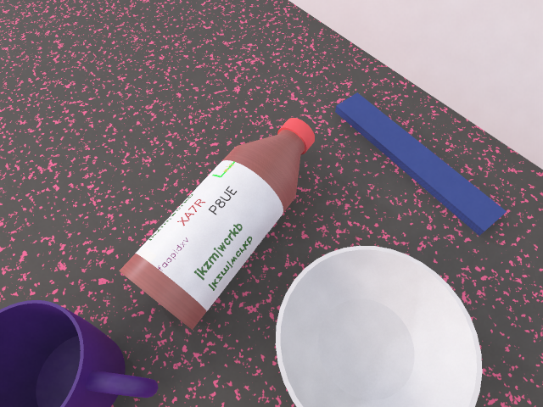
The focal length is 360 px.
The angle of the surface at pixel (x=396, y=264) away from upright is 24 deg.
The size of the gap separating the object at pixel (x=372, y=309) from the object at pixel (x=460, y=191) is 3.0 in.
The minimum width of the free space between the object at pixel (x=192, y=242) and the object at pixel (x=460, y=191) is 2.4 in.
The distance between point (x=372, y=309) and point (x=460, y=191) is 5.1 in.
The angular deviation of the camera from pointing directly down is 29 deg.
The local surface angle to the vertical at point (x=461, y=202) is 90 deg.
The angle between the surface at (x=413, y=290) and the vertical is 39 deg.
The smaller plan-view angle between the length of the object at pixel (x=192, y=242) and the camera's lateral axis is 54 deg.
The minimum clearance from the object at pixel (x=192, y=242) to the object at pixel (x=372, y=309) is 1.5 in.
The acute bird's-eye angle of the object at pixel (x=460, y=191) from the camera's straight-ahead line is 34 deg.
